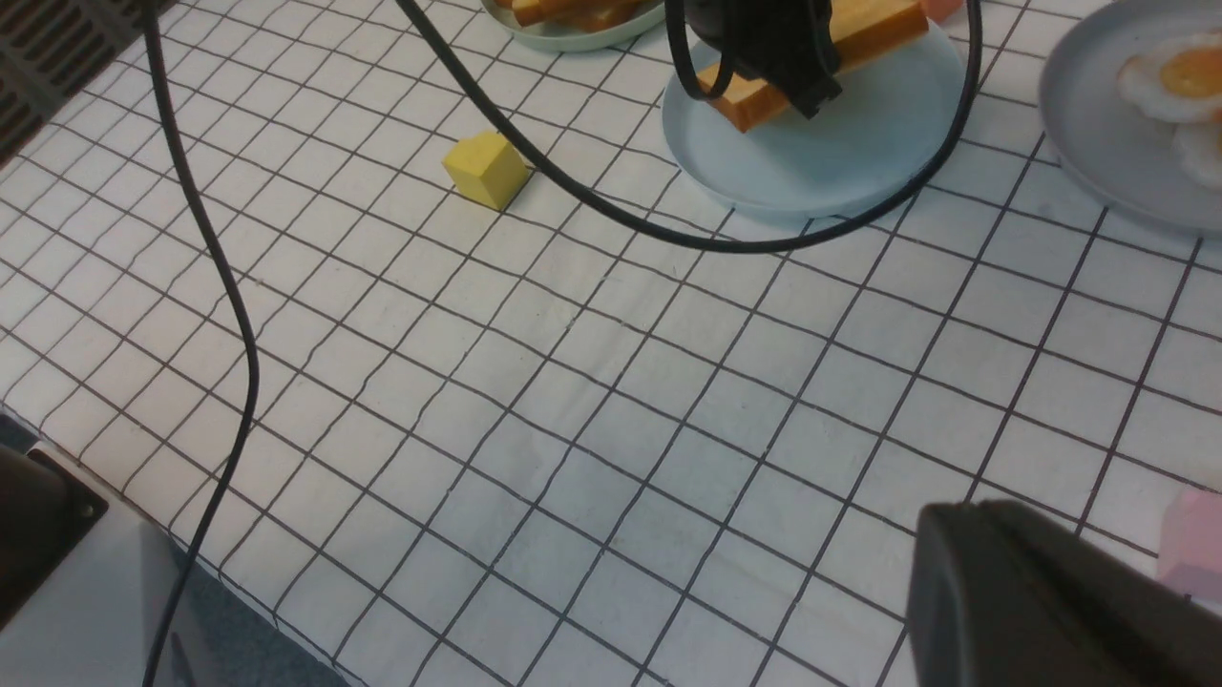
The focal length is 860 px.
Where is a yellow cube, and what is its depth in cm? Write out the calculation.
Position in the image: (485, 168)
Opposite edges: (458, 141), (514, 197)
Size in pixels = √((514 - 458)² + (197 - 141)²) = 79 px
Physical size ≈ 5.0 cm
Depth = focal length · physical size / size in pixels = 860 · 5.0 / 79 = 54.4 cm
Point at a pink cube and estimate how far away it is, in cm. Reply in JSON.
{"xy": [1190, 547], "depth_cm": 35.2}
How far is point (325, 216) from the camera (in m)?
0.620
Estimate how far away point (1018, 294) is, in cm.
46.5
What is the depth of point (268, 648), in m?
0.552
